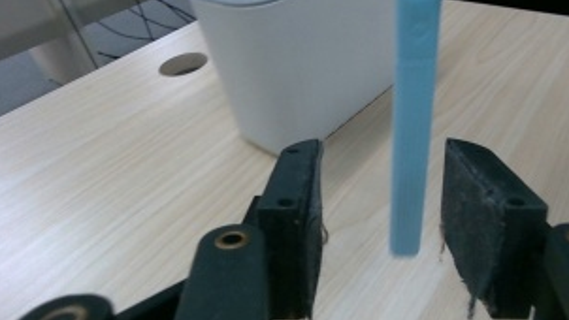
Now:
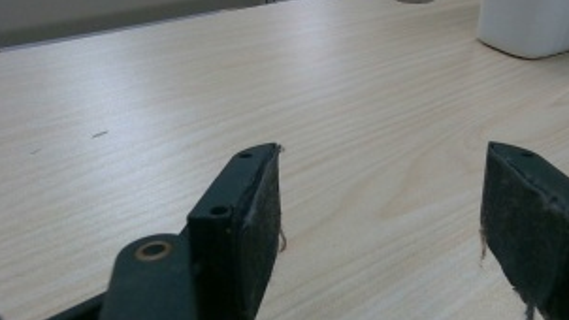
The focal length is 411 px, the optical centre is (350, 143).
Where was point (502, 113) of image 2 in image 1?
hidden
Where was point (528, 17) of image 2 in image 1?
[275, 120]
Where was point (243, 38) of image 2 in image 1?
out of view
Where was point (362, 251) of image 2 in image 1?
out of view
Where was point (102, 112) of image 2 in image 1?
out of view
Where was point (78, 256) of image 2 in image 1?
out of view
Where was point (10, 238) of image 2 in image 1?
out of view
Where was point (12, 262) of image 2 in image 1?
out of view
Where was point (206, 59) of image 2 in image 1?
out of view
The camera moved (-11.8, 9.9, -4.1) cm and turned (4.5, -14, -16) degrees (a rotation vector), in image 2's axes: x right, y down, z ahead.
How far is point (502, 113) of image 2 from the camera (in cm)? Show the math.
In image 1: hidden, so can't triangulate
Depth by eye ≈ 26.3 cm
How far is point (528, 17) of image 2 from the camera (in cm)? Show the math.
In image 1: (275, 120)
Lens distortion: small
Corrected for the turn = (275, 120) rotated by (-4.5, 14, 16) degrees = (380, 147)
Disparity in x = 380 − 528 = -148 px
Pixels from centre = 380 − 350 = 30 px
Depth = (focal length × move right − pixels from centre × move ahead) / disparity = (411 × (-11.8) − 30 × (-4.1)) / (-148) = (-4849.8 − (-123)) / (-148) = -4726.8 / (-148) = 31.9 cm
